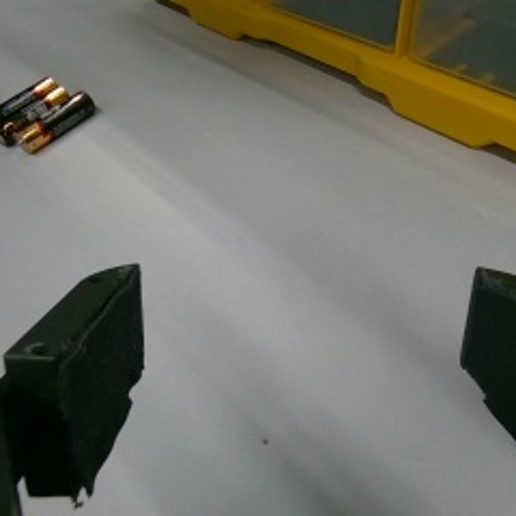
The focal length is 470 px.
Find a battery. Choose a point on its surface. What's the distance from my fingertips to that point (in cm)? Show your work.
Where the fingertips would meet: at (294, 285), depth ≈ 11.2 cm
Battery: at (48, 130), depth ≈ 26.9 cm
Forward = object depth - fingertip depth = 26.9 - 11.2 = 15.7 cm
Right of the fingertips ≈ -13.0 cm
Down from the fingertips ≈ -8.0 cm
Straight-line distance = sqrt(forward^2 + right^2 + down^2) = sqrt(15.7^2 + (-13.0)^2 + (-8.0)^2) = 21.9 cm
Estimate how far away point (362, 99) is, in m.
0.270
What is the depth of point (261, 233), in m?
0.210
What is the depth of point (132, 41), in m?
0.351
